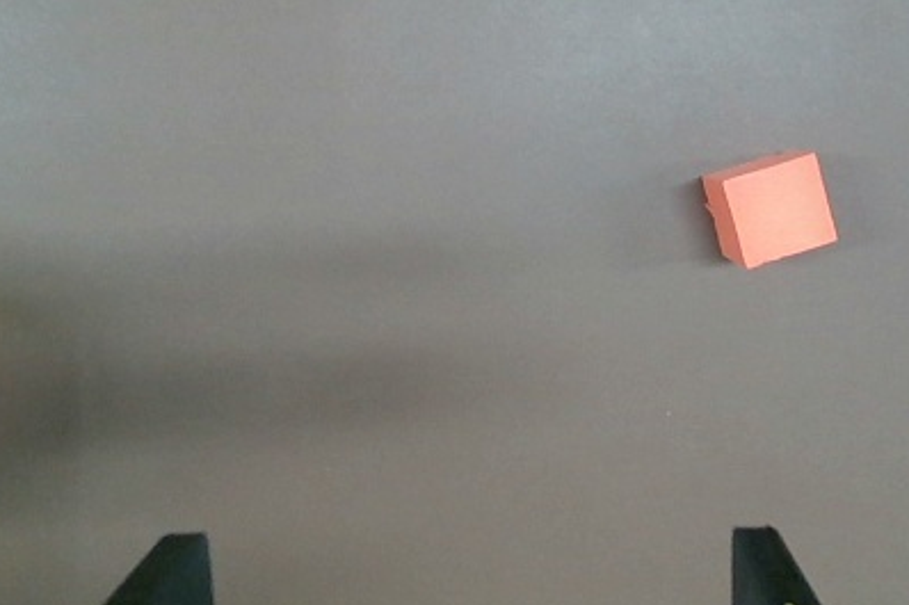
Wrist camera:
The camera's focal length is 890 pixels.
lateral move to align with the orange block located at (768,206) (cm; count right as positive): 16.2
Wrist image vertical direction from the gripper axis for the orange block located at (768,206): up
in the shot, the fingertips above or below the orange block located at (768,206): below
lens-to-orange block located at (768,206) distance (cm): 55.2
